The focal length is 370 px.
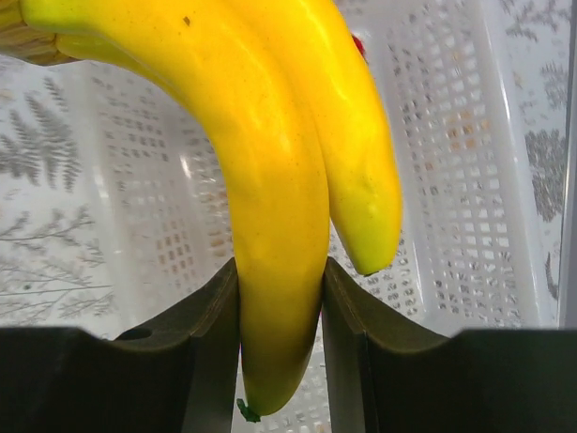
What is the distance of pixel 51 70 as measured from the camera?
290mm

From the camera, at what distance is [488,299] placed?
0.289 m

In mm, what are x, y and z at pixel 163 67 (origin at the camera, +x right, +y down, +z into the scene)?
(-35, -42, 103)

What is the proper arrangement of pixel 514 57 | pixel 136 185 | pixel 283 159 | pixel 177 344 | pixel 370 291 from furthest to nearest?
pixel 514 57, pixel 370 291, pixel 136 185, pixel 283 159, pixel 177 344

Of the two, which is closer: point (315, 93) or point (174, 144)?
point (315, 93)

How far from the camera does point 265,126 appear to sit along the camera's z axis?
0.327ft

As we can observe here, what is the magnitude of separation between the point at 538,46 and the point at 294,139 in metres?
0.381

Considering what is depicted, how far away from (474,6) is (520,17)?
0.500 ft

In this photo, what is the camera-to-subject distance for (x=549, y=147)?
0.366 m

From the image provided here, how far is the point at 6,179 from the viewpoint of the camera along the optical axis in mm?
288

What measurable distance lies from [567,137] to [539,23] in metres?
0.115

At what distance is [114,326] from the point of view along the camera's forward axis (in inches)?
12.02

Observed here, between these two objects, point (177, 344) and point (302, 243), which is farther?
point (302, 243)

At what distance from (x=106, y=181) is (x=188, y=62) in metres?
0.130

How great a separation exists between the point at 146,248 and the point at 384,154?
23.9 centimetres

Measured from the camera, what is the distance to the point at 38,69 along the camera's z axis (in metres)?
0.289

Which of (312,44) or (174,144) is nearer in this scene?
(312,44)

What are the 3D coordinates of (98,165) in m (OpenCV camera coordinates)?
(-0.105, -0.028, 0.202)

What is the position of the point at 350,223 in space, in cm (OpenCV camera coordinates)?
(2.0, 0.2, 12.2)

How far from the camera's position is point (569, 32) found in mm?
363

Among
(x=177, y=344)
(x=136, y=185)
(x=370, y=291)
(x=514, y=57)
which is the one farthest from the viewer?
(x=514, y=57)

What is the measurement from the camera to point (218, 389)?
0.090 meters

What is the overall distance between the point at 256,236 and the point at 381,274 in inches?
9.73
